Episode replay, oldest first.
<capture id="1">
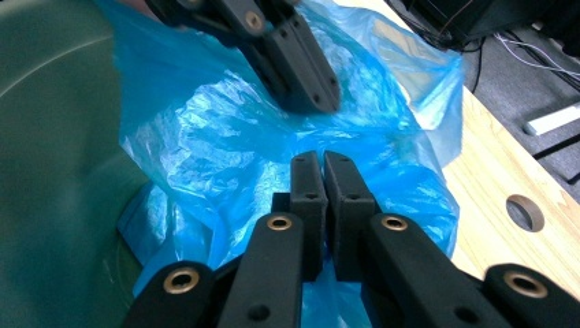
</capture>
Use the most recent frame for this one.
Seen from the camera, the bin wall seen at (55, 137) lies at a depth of 0.19 m.
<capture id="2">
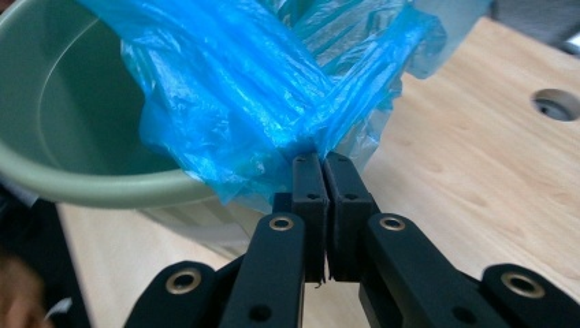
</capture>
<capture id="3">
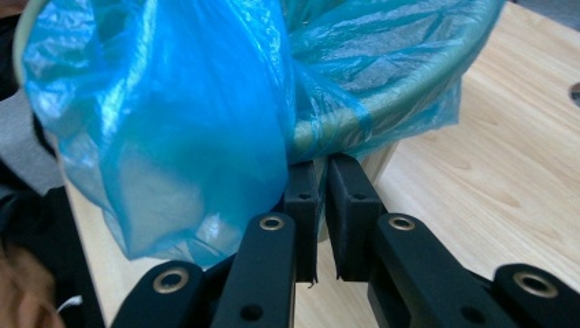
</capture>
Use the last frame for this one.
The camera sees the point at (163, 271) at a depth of 0.06 m.
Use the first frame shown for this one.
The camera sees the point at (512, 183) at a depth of 0.39 m.
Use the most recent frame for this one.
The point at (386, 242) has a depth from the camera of 0.06 m.
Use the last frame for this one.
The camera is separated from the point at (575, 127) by 0.30 m.
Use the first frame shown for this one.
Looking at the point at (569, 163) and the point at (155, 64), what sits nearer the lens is the point at (155, 64).
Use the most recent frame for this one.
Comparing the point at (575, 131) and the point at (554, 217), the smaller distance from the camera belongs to the point at (554, 217).
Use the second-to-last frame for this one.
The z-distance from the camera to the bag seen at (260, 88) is 0.12 m.
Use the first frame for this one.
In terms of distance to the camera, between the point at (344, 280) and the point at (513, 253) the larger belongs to the point at (513, 253).
